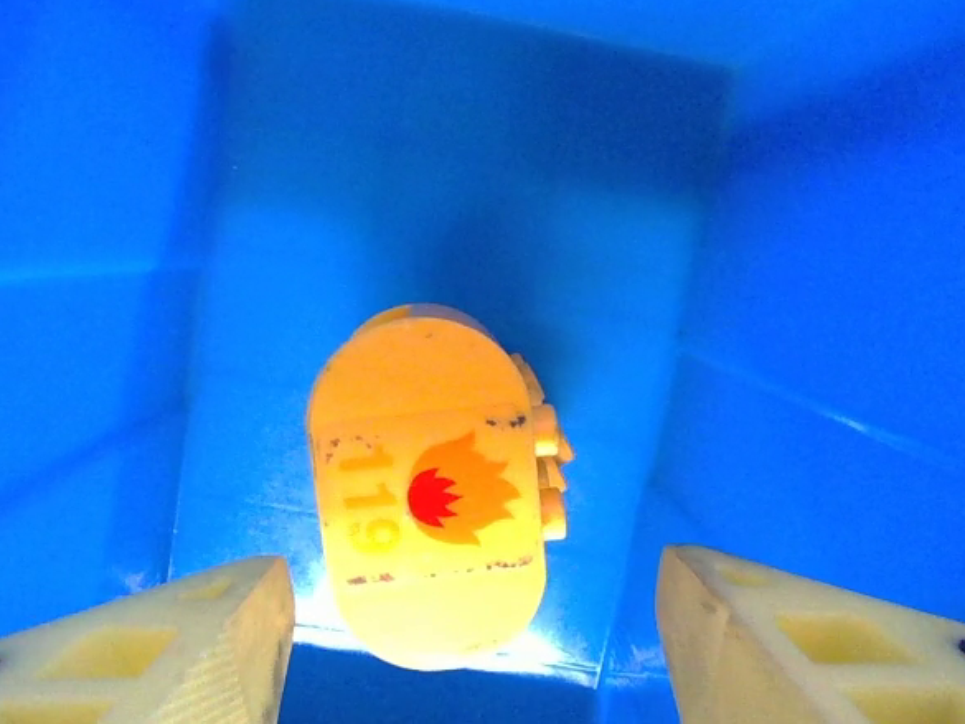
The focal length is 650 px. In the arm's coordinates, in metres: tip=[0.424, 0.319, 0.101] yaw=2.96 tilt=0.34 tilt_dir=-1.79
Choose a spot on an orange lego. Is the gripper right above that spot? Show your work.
Orange lego: at (442, 447)
Where the gripper would land: (473, 533)
Offset right in the image ~ -0.005 m
Offset up in the image ~ 0.015 m
Image right, in the arm's axes = (cos(yaw), sin(yaw)) = (cos(2.96), sin(2.96)) = (-0.984, 0.181)
Image up, in the arm's axes = (-sin(yaw), cos(yaw)) = (-0.181, -0.984)
Move = offset right * image right + offset up * image up = -0.005 * (-0.984, 0.181) + 0.015 * (-0.181, -0.984) = (0.002, -0.016) m
Goal = tip + move = (0.424, 0.319) + (0.002, -0.016) = (0.426, 0.303) m
Distance to move = sqrt(0.002**2 + (-0.016)**2) = 0.016 m
Lined up (within 0.02 m)? 0.016 < 0.02, so yes
